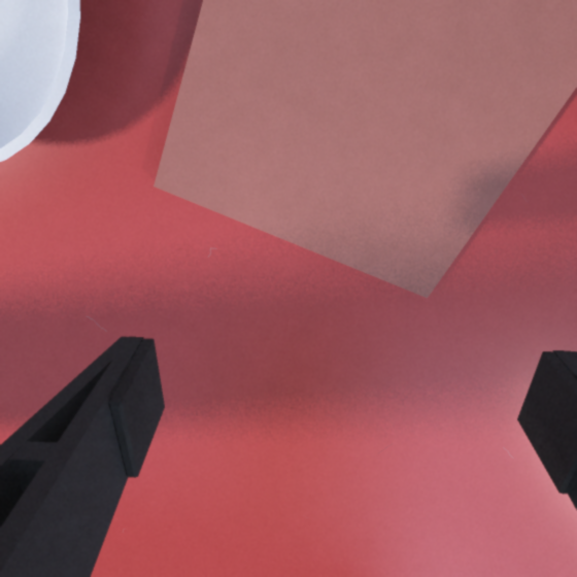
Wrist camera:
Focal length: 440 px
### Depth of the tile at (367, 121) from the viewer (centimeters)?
13.7 cm

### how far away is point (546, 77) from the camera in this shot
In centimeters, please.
12.8 cm

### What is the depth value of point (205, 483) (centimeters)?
24.1 cm

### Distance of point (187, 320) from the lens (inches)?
7.3 in

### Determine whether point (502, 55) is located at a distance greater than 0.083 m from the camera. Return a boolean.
true

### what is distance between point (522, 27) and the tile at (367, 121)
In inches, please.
1.9 in

